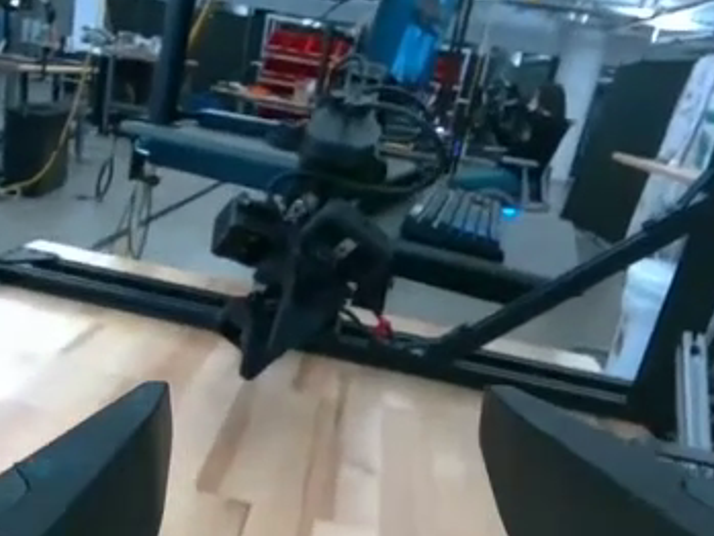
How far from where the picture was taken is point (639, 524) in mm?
72

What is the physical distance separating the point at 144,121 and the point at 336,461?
0.854 meters

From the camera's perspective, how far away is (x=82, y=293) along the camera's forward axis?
714mm

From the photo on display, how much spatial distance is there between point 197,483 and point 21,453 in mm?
126

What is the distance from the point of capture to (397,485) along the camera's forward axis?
502 mm

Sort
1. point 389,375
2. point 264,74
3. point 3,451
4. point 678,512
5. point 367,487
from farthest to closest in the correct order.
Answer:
point 264,74 > point 389,375 > point 367,487 > point 3,451 > point 678,512

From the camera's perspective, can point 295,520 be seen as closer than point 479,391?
Yes

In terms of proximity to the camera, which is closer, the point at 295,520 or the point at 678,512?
the point at 678,512

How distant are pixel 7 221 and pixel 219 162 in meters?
2.810

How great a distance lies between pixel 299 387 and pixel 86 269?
0.323m

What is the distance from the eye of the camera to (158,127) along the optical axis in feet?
3.788

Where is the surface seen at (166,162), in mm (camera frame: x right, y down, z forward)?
(-336, -186, 1143)

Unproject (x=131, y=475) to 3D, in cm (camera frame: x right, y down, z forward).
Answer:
(-2.8, 2.6, 7.8)

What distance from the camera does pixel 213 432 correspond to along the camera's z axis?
1.689 feet

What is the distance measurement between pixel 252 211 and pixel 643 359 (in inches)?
17.23

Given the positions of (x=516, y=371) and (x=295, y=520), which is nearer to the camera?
(x=295, y=520)

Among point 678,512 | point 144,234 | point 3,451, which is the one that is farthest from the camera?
point 144,234

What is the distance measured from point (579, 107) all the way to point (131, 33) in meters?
3.186

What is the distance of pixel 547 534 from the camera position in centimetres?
8.9

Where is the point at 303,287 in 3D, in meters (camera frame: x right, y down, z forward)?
(-0.041, 0.015, 0.497)

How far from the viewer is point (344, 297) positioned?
1.661ft

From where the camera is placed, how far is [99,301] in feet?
2.340

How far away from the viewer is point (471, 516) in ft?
1.593
